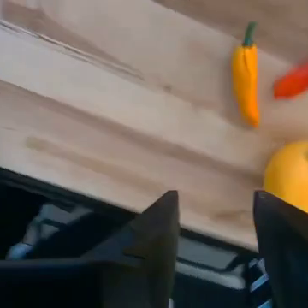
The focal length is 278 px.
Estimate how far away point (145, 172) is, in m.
0.233
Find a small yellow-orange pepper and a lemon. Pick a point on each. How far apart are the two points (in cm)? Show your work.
Small yellow-orange pepper: at (245, 76), depth ≈ 16.0 cm
Lemon: at (307, 181), depth ≈ 16.9 cm
Offset across the image ≈ 7.3 cm
Depth offset = 16.9 − 16.0 = 0.9 cm
Total distance = √(offset across the image² + depth offset²) = √(7.3² + 0.9²) = 7.4 cm
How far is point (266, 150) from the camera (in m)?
0.206
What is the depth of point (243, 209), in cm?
25.1
